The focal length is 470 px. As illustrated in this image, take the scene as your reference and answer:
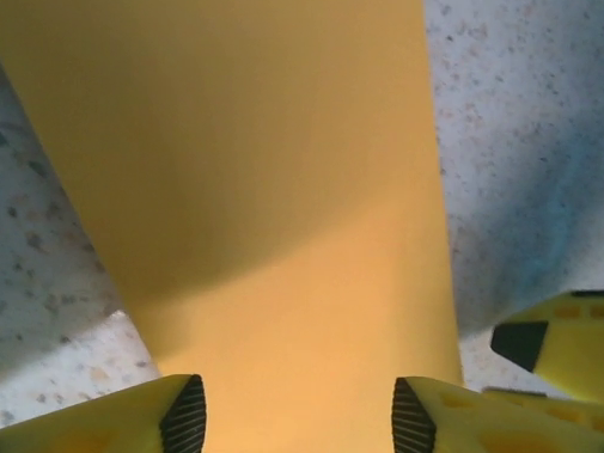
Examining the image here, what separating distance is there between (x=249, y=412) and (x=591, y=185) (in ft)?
0.656

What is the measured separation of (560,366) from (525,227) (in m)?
0.060

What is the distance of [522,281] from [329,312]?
0.397 feet

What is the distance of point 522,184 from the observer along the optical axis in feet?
0.632

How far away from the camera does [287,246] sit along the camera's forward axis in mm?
128

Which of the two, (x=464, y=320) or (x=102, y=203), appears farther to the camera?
(x=464, y=320)

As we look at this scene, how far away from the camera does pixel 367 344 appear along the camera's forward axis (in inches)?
6.29

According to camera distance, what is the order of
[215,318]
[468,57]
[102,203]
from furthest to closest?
[468,57]
[215,318]
[102,203]

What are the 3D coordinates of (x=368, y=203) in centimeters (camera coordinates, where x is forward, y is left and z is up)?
(14.2, -2.0, 0.7)

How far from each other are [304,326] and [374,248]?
0.110 ft

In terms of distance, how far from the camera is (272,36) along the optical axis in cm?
10.7

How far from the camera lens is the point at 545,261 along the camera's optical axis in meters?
0.228

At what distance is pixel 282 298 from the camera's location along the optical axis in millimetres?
132

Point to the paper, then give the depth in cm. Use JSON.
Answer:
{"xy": [257, 157], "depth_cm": 11.5}

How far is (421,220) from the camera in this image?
0.520ft

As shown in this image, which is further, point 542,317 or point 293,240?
point 542,317

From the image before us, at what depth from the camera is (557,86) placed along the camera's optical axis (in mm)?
185

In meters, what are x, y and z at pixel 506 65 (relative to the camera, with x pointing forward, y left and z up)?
(0.162, -0.071, 0.056)
